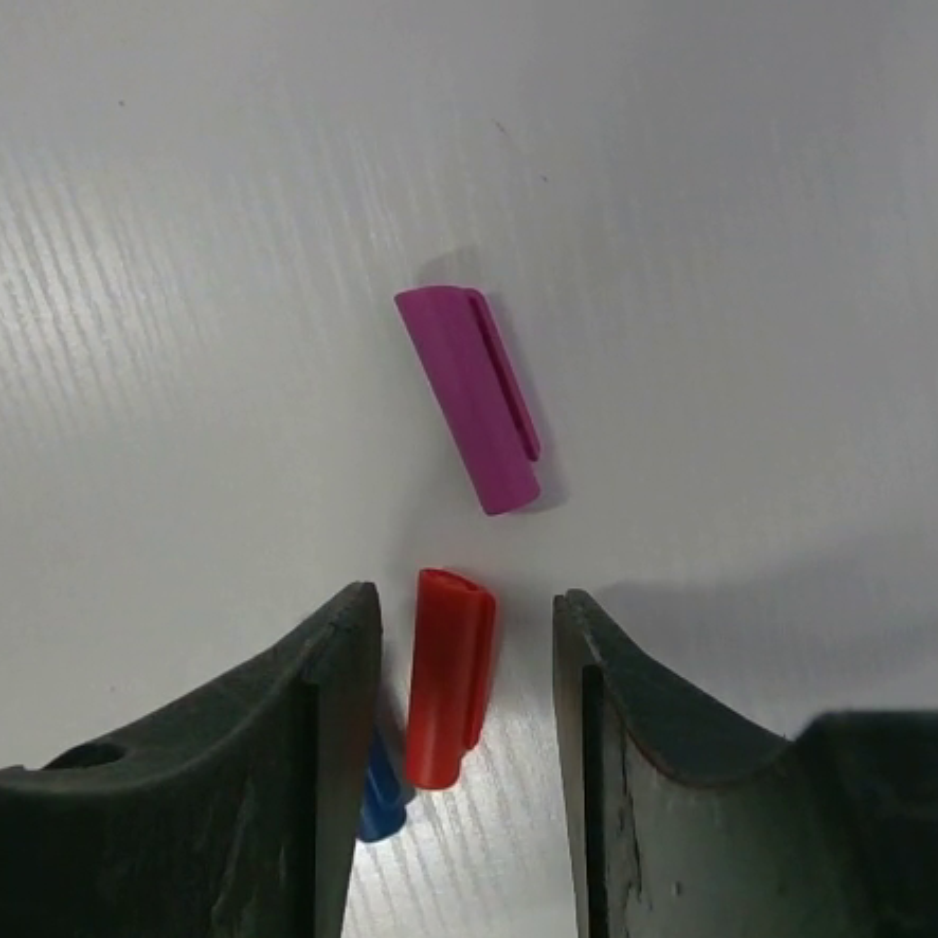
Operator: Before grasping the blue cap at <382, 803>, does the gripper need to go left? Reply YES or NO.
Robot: YES.
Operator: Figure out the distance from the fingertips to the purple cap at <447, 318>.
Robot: Close to 4.9cm.
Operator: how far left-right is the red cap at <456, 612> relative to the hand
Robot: My estimate is 0.5cm to the left.
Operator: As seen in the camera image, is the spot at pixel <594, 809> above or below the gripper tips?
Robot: In the camera image, the spot at pixel <594, 809> is below the gripper tips.
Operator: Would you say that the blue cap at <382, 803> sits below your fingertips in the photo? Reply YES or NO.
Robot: YES.
